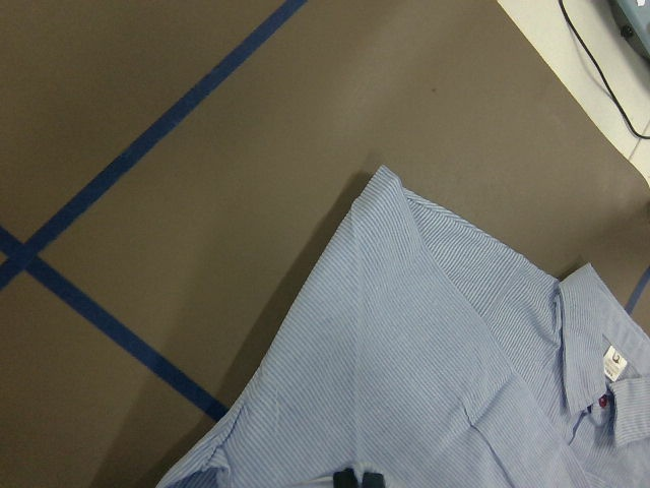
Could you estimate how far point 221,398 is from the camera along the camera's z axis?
0.295m

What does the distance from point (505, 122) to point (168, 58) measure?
27.9cm

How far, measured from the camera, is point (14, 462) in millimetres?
250

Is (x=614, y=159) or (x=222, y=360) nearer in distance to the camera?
(x=222, y=360)

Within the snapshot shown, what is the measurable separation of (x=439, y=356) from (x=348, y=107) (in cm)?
19.9

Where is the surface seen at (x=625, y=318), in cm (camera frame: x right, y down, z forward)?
(28.0, 6.7, 44.1)

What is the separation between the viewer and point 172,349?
0.941 feet

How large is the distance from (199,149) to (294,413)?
0.585ft

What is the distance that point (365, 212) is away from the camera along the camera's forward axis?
347 mm

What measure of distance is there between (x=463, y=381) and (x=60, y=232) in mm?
297

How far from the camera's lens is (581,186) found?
43.7 cm

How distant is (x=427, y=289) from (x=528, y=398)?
13.1 centimetres

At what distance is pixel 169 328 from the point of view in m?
0.287

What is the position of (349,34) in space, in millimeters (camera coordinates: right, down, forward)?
(18, -161, 358)

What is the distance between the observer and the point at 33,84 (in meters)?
0.272

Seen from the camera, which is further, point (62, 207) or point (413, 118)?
point (413, 118)

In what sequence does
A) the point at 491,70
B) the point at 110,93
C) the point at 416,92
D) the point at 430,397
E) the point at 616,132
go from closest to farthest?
1. the point at 110,93
2. the point at 430,397
3. the point at 416,92
4. the point at 491,70
5. the point at 616,132

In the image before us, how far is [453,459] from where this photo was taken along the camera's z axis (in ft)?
1.159

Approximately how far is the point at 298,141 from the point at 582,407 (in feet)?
1.085

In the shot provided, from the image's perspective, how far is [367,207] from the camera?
0.348 m

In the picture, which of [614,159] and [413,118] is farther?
[614,159]

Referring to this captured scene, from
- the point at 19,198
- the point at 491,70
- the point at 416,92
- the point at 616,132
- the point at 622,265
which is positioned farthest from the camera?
the point at 616,132

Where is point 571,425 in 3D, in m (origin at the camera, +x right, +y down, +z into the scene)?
(0.210, 0.153, 0.402)
